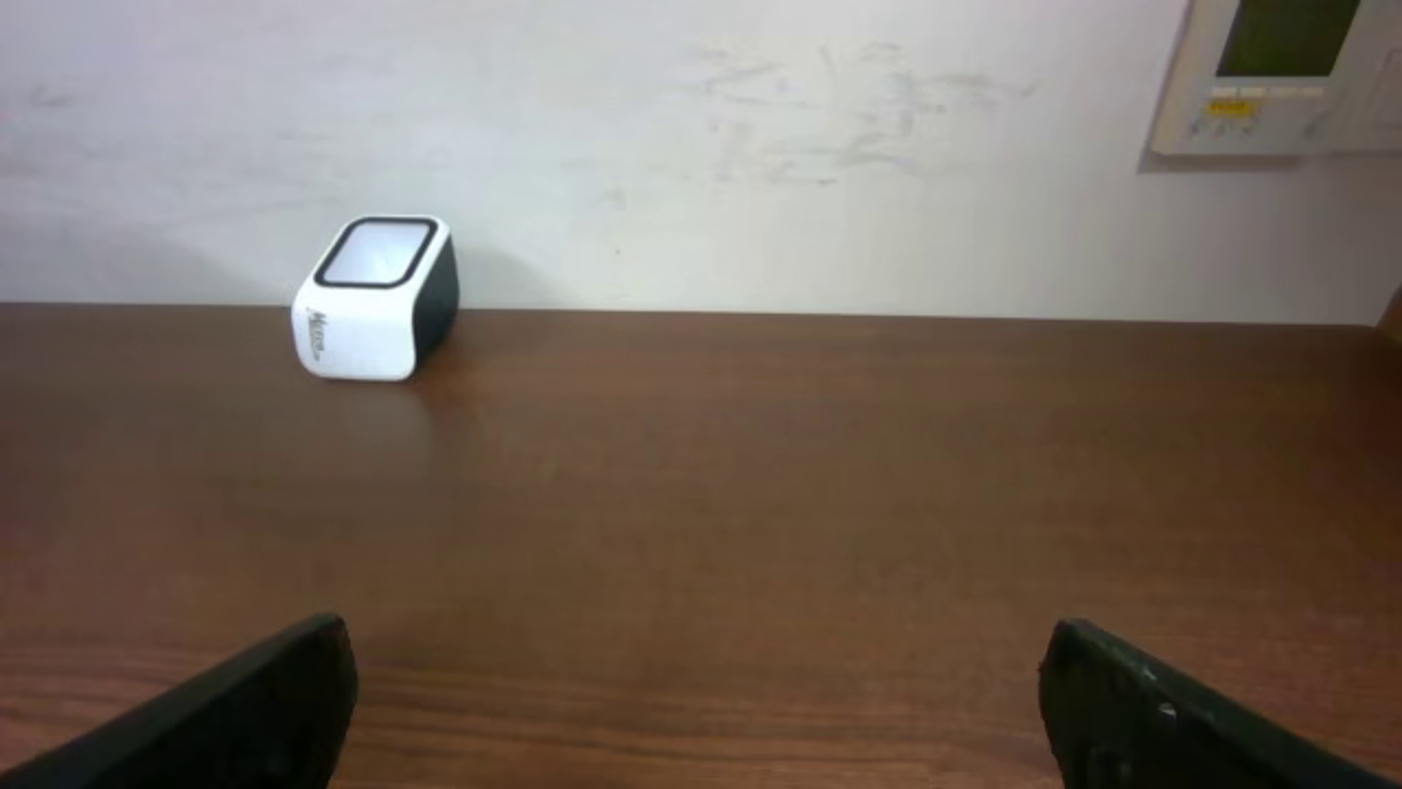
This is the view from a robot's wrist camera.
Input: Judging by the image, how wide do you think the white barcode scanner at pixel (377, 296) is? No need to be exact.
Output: Probably around 12 centimeters.
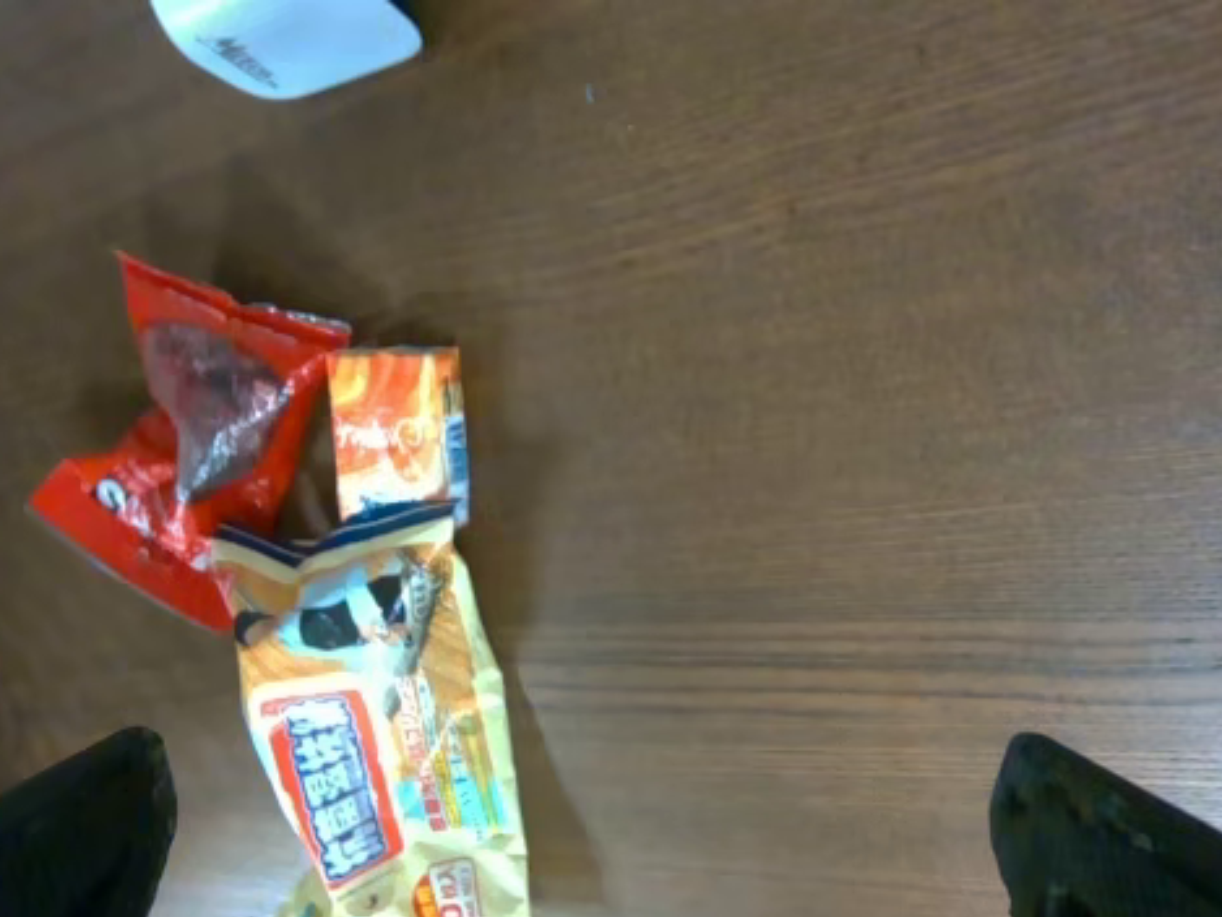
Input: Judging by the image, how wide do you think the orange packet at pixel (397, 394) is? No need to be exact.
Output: Probably around 5 centimeters.
